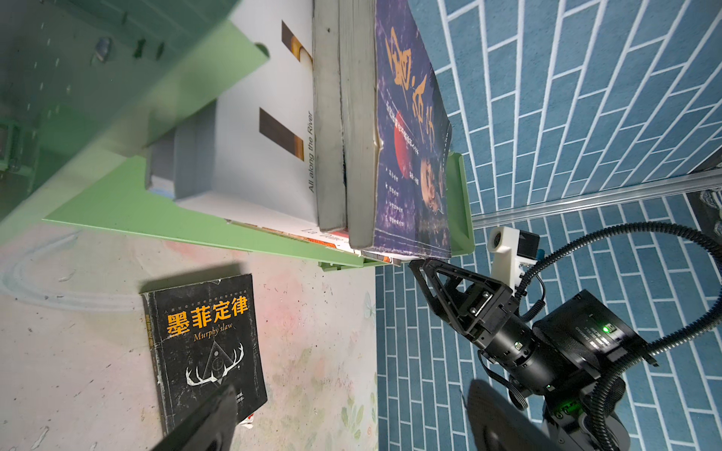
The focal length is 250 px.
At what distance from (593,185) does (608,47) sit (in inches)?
17.89

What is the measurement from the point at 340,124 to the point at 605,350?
12.31 inches

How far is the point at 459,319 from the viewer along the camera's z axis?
10.19 inches

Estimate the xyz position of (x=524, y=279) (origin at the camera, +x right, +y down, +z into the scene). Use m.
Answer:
(0.204, 0.037, 0.296)

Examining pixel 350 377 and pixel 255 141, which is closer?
pixel 255 141

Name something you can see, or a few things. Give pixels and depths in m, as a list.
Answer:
- white book [269,129]: 0.106 m

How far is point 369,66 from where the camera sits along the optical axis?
0.403 ft

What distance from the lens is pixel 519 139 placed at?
0.510 meters

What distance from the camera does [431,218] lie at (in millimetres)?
218

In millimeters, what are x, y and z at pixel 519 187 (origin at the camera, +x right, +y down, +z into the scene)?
(457, -149, 685)

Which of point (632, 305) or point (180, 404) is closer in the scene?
point (180, 404)

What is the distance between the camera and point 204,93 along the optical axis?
3.02 inches

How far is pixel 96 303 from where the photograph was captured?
284 millimetres

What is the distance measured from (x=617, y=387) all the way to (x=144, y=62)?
41.1cm

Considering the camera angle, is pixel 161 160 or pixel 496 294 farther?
pixel 496 294

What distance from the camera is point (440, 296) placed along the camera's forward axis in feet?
0.875

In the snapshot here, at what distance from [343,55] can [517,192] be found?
0.754 metres

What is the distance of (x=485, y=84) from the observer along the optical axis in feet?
1.302
